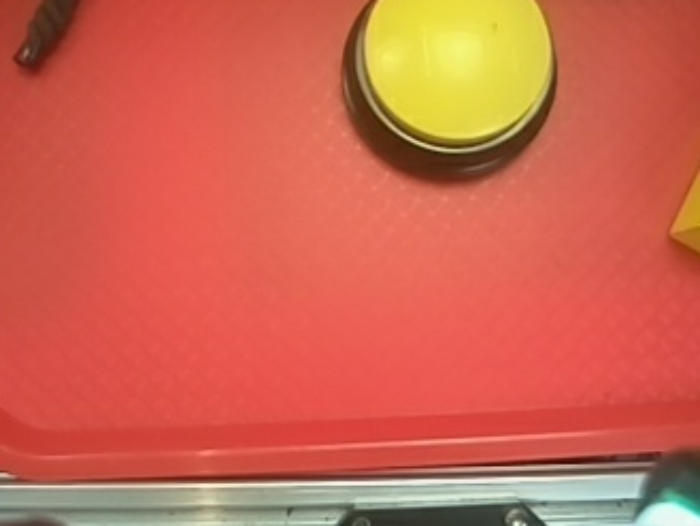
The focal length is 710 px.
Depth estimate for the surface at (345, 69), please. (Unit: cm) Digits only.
29.8
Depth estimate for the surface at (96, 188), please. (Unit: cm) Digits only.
30.5
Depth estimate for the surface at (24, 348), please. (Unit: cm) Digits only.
29.8
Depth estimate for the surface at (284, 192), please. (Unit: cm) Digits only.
30.1
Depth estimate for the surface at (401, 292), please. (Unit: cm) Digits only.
29.5
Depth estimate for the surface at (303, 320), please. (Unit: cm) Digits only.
29.5
